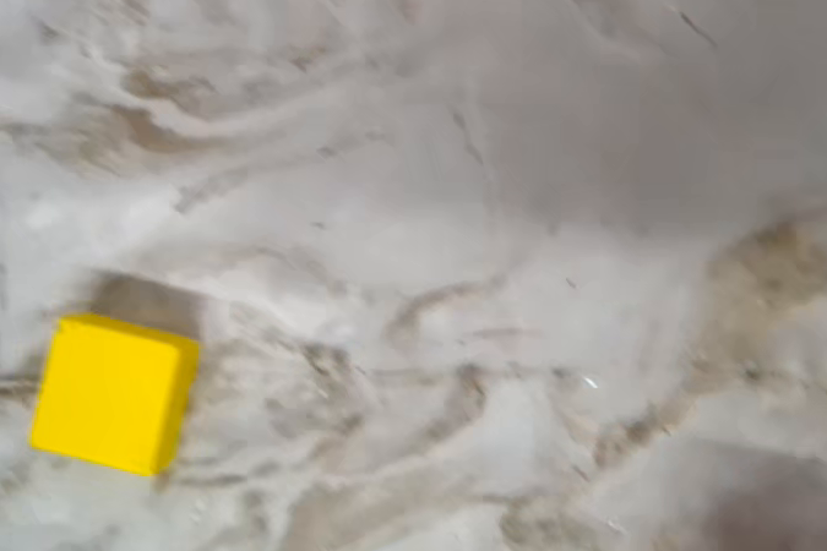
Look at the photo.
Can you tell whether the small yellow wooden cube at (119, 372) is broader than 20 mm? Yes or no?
yes

